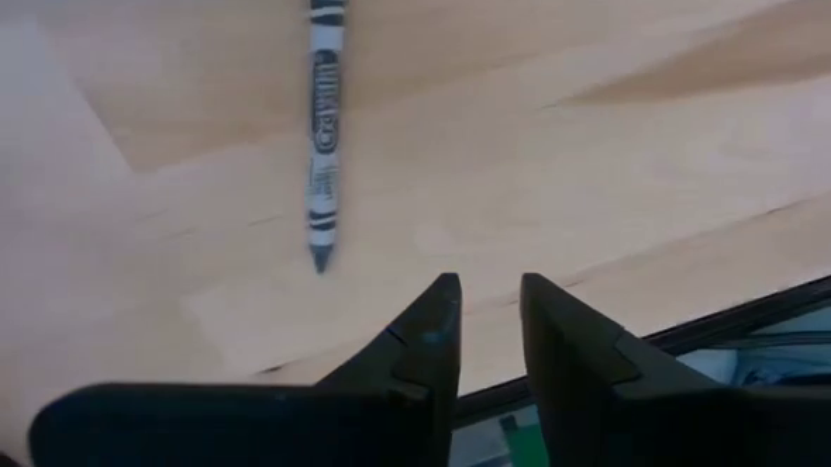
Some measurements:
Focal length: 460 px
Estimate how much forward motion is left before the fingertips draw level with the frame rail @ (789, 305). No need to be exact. 0.09 m
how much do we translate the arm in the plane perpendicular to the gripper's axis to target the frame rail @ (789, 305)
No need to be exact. Right by 0.15 m / down by 0.06 m
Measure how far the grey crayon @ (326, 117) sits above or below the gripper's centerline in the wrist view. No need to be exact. Up by 0.04 m
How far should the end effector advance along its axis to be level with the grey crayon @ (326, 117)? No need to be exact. 0.03 m
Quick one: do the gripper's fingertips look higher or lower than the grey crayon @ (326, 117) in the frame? Lower
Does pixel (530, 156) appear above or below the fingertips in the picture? Above
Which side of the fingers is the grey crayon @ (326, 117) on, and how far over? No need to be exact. Left by 0.05 m
